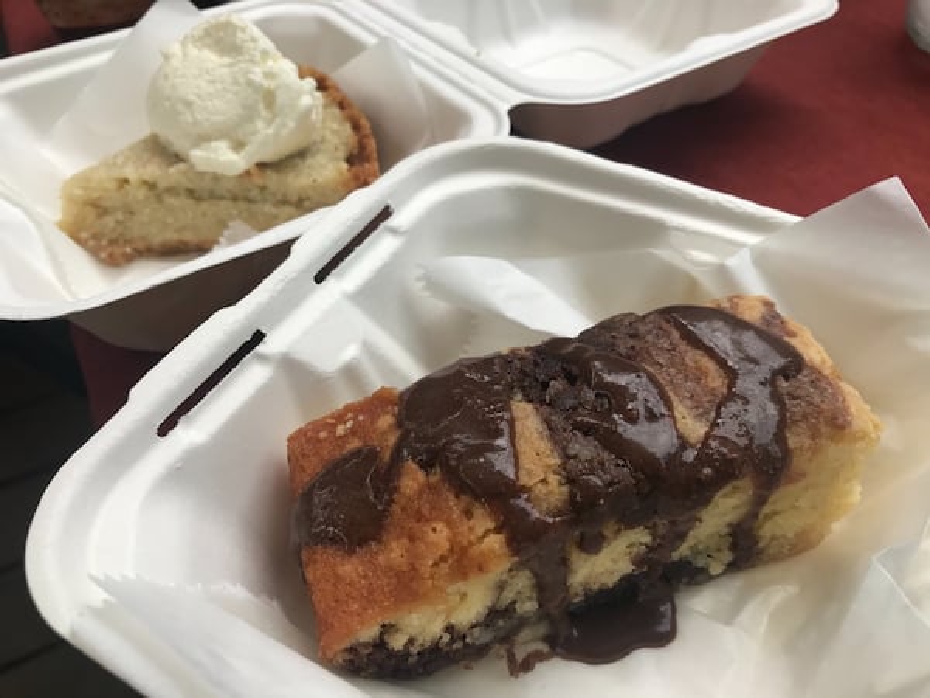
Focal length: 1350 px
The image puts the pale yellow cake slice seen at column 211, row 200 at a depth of 40 centimeters.
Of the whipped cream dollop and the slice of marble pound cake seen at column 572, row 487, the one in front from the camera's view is the slice of marble pound cake.
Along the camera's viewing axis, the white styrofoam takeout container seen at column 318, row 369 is 29 centimeters out.
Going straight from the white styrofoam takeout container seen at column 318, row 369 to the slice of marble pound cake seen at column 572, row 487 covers 6 centimeters.
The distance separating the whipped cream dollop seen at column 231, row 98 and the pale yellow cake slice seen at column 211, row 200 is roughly 3 centimeters.
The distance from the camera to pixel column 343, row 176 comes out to 40 centimeters.
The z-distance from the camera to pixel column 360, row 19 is 44 centimeters.
